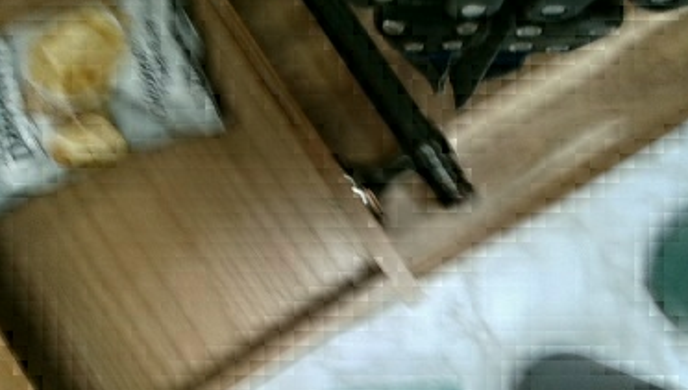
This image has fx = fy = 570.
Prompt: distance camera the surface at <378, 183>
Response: 32.9 cm

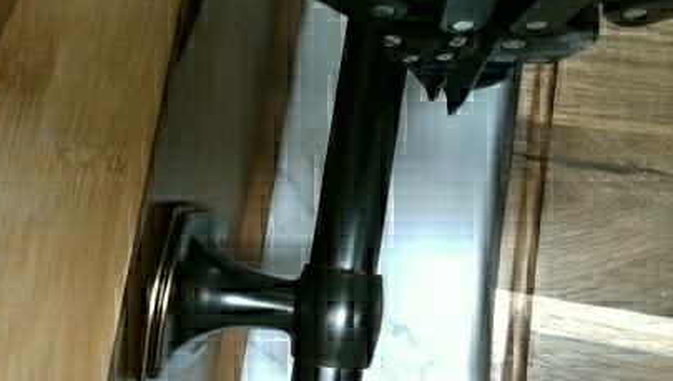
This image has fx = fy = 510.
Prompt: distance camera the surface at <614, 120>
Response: 21.7 cm

